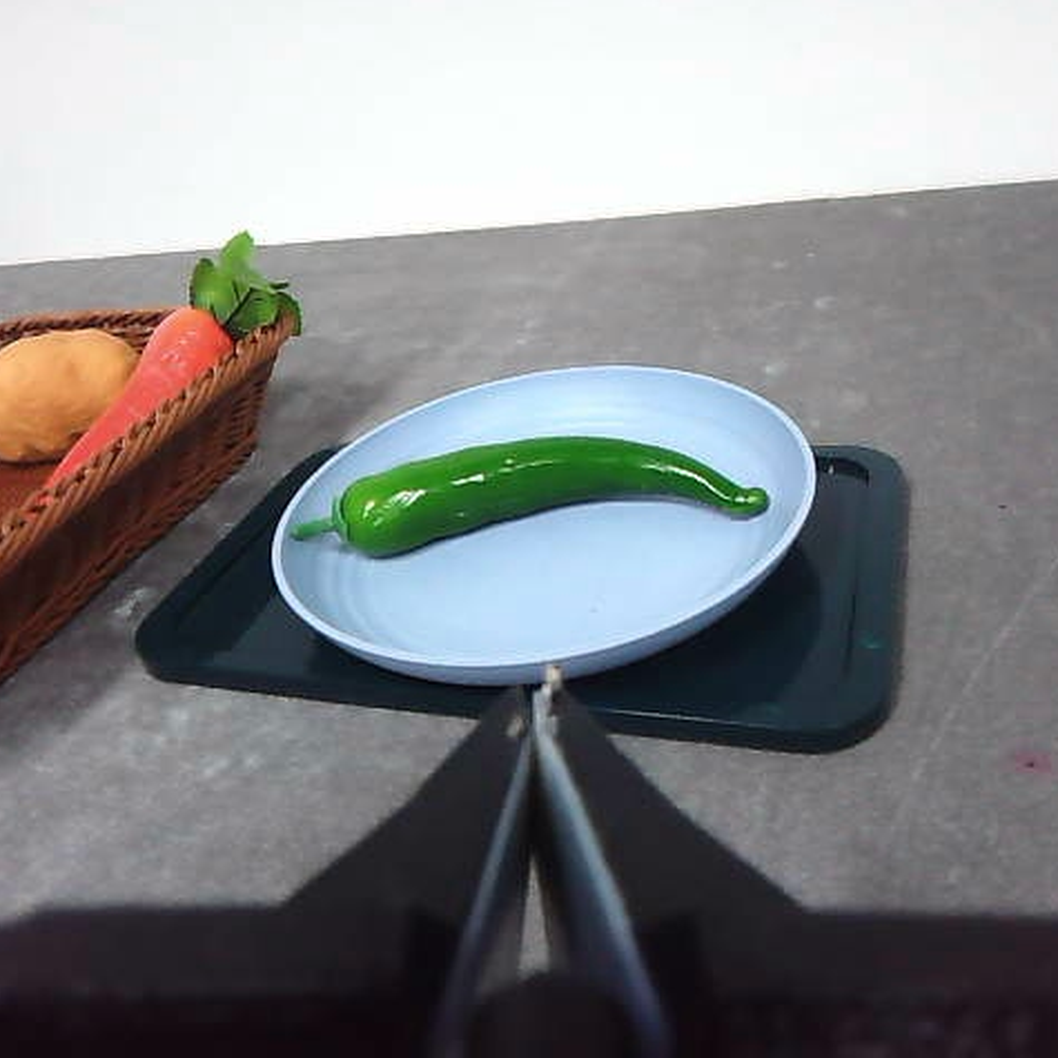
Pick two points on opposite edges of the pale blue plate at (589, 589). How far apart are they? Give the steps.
Real size: about 18.6 cm
Opposite edges: (279, 586), (812, 467)
Apparent size = sqrt((812 - 279)^2 + (586 - 467)^2) = 546 px
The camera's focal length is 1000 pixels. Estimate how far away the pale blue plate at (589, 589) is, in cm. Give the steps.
Depth = focal length * real size / apparent size = 1000 * 18.6 / 546 = 34.1 cm
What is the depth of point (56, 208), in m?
0.90
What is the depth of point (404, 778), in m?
0.29
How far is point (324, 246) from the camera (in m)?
0.82
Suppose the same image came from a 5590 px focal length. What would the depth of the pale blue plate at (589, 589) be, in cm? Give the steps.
Depth = focal length * real size / apparent size = 5590 * 18.6 / 546 = 190.4 cm
